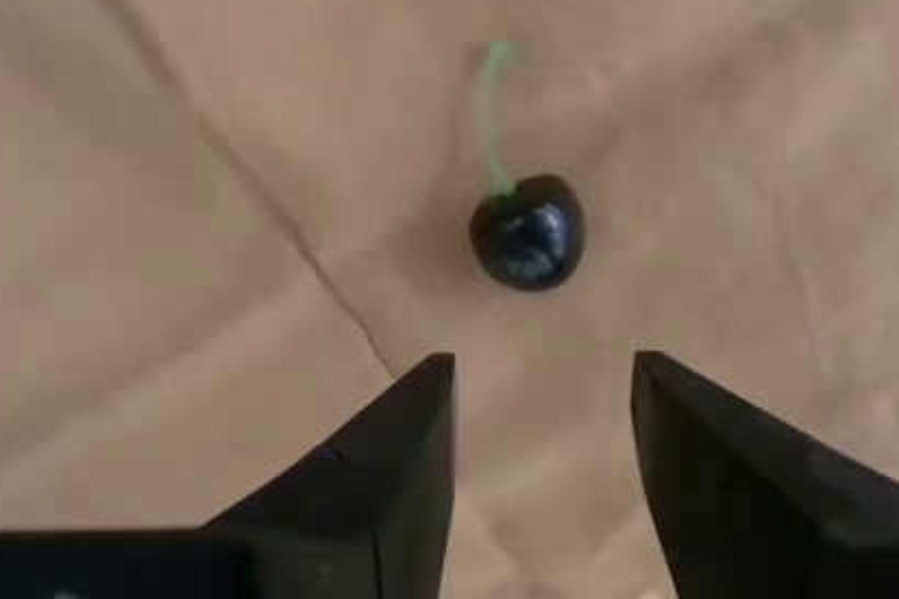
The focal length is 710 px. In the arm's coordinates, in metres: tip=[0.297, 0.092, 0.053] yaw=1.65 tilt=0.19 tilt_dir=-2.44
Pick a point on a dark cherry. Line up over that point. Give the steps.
Dark cherry: at (525, 231)
Going straight down, the gripper lands at: (560, 285)
Error right in the image ≈ -0.008 m
Error up in the image ≈ 0.016 m
Image right, in the arm's axes = (cos(yaw), sin(yaw)) = (cos(1.65), sin(1.65)) = (-0.079, 0.997)
Image up, in the arm's axes = (-sin(yaw), cos(yaw)) = (-0.997, -0.079)
Move = error right × image right + error up × image up = -0.008 × (-0.079, 0.997) + 0.016 × (-0.997, -0.079) = (-0.015, -0.009) m
Target = tip + move = (0.297, 0.092) + (-0.015, -0.009) = (0.282, 0.083) m
Distance to move = √((-0.015)² + (-0.009)²) = 0.017 m
Lined up to begin with (within 0.02 m)? 0.017 < 0.02, so yes
